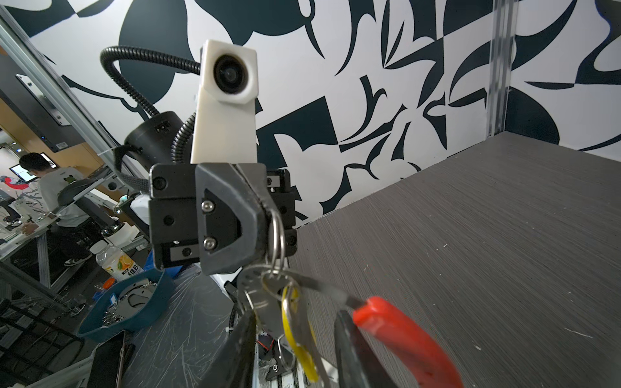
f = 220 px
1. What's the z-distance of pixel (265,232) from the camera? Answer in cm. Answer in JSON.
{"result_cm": 8.6}
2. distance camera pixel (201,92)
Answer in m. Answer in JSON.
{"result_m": 0.139}
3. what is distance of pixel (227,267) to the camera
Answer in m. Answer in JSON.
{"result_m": 0.113}
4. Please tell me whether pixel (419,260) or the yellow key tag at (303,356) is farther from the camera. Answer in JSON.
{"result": "pixel (419,260)"}
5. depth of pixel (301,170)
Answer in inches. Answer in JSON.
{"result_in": 26.4}
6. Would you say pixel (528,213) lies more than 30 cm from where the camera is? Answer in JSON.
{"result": true}
